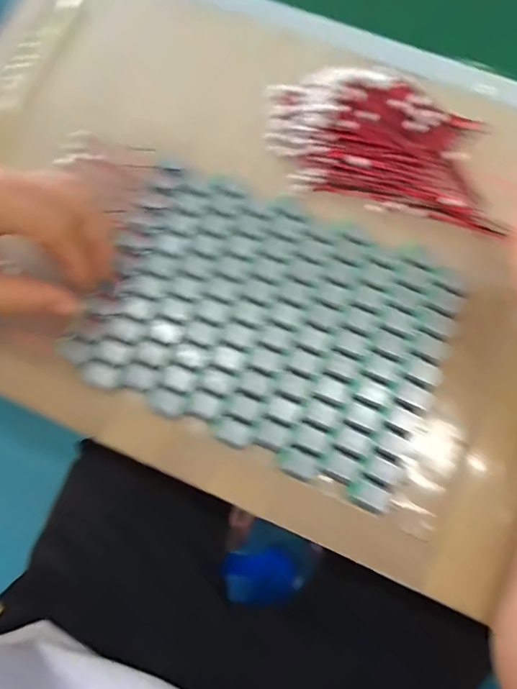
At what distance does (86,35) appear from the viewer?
41.7 centimetres

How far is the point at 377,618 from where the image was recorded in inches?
19.48

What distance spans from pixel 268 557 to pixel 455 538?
0.292 m

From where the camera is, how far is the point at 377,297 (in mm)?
353

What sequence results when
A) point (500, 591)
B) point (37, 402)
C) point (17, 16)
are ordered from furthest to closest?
1. point (17, 16)
2. point (37, 402)
3. point (500, 591)

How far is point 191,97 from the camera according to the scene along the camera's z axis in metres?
0.434

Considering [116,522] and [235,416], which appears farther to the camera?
[116,522]

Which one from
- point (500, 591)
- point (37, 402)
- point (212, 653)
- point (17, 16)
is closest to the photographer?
point (500, 591)

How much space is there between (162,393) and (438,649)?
38.6 cm

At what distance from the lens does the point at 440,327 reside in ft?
1.137

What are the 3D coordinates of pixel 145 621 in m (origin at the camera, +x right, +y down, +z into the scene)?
(-0.132, 0.324, 0.530)

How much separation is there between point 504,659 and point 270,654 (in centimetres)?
30.7

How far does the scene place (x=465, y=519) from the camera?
1.060 ft

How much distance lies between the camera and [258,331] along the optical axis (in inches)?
13.82

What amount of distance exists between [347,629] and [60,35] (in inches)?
26.28

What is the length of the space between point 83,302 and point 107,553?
1.088 feet

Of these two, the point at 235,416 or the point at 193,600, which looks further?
the point at 193,600

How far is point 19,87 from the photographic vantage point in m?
0.427

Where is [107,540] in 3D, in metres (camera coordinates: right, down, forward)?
(-0.177, 0.230, 0.533)

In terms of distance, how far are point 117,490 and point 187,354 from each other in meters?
0.273

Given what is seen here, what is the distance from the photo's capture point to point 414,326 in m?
0.348

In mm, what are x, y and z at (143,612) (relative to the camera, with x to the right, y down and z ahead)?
(-135, 314, 533)
